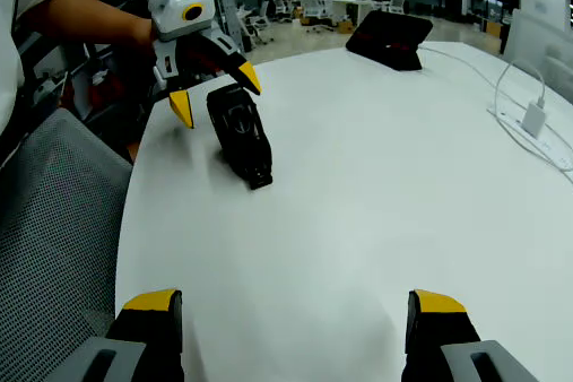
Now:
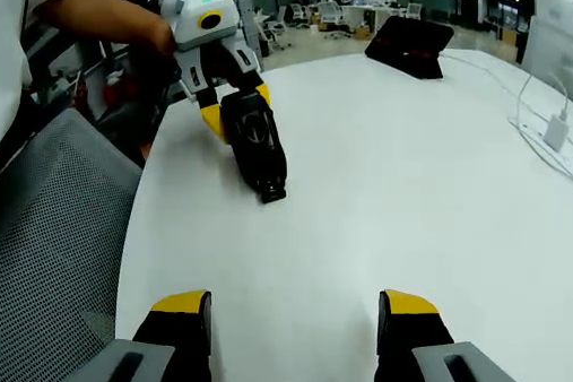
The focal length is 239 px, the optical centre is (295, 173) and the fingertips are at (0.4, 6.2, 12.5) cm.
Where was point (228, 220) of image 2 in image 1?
[217, 210]
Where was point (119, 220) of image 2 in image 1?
[112, 216]
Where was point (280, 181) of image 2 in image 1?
[266, 168]
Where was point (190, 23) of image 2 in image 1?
[175, 14]
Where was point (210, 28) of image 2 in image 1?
[193, 19]
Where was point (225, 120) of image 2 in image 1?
[212, 114]
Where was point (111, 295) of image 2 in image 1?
[108, 292]
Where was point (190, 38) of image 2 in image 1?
[174, 29]
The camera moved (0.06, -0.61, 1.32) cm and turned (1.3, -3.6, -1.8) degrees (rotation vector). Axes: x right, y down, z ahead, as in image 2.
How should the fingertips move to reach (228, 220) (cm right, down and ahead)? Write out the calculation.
In image 1: (217, 210)
Lens distortion: small
Without the rotation = (217, 210) rotated by (-1.3, 3.6, 1.8) degrees = (232, 213)
Parallax in y = 213 - 220 = -7 px, too small to triangulate
Estimated depth ≈ 21.0 cm
Right of the camera ≈ -6.1 cm
Down from the camera ≈ 4.3 cm
Offset = (right, down, depth) - fingertips = (-6.1, 4.3, 21.0) - (0.4, 6.2, 12.5) = (-6.5, -1.9, 8.5) cm
Between the fingers? no
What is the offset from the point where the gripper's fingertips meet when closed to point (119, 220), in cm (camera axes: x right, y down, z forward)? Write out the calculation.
In image 1: (112, 216)
Lens distortion: too large to triangulate
Estimated depth ≈ 23.9 cm
Right of the camera ≈ -22.3 cm
Down from the camera ≈ 6.0 cm
Offset = (right, down, depth) - fingertips = (-22.3, 6.0, 23.9) - (0.4, 6.2, 12.5) = (-22.7, -0.2, 11.4) cm
Between the fingers? no
